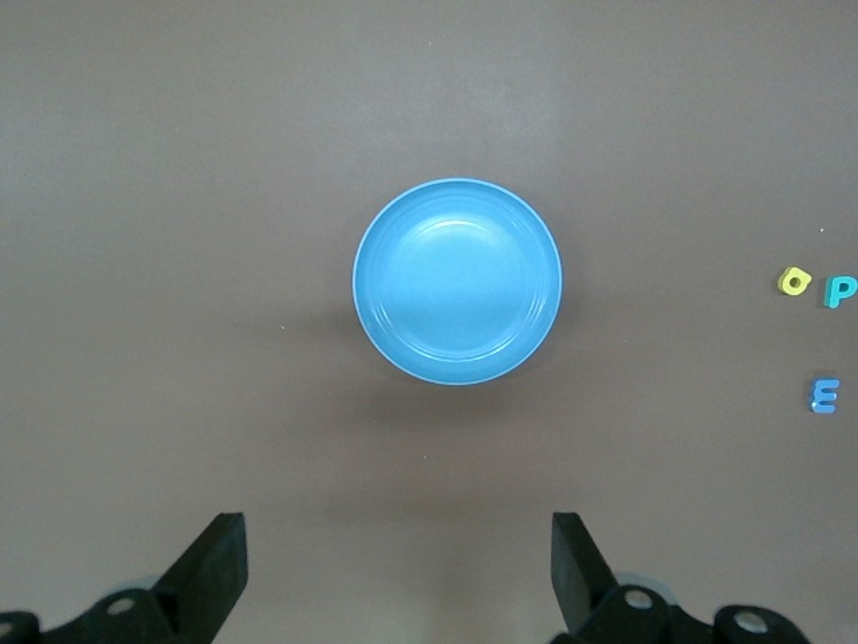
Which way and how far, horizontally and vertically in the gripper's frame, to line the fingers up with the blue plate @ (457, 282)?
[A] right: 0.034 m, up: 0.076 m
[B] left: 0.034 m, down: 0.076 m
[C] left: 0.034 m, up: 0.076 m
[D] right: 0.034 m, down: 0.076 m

[A]

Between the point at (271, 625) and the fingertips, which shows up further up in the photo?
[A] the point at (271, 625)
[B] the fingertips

[B]

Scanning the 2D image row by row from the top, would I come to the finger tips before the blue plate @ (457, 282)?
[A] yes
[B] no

[B]

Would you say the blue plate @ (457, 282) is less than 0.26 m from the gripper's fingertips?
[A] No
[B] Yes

[A]

